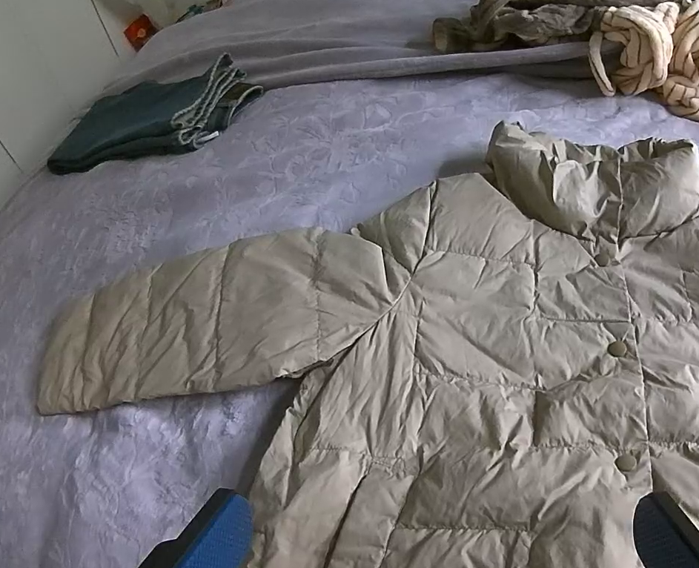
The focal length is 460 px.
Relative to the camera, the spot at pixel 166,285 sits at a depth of 458 millimeters.
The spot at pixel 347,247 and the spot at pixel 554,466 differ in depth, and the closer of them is the spot at pixel 554,466.
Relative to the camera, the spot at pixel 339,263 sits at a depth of 418 millimeters.
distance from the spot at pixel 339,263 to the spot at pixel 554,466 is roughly 252 millimeters
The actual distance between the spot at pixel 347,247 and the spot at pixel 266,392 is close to 151 millimeters.
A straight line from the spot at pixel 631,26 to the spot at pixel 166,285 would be 645 millimeters long.
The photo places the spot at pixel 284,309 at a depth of 398 millimeters.
